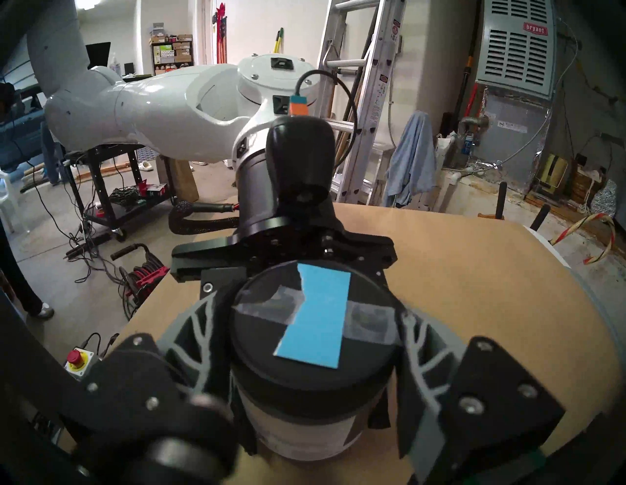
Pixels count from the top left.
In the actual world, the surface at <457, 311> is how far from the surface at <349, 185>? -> Approx. 108.8 cm.
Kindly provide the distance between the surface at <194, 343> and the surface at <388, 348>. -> Approx. 6.8 cm.
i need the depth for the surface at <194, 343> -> Approx. 7.9 cm.
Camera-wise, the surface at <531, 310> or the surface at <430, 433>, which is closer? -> The surface at <430, 433>.
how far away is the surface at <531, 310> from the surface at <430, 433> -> Approx. 23.1 cm.
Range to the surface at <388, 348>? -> Approx. 8.0 cm.
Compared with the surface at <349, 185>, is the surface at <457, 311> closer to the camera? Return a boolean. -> True
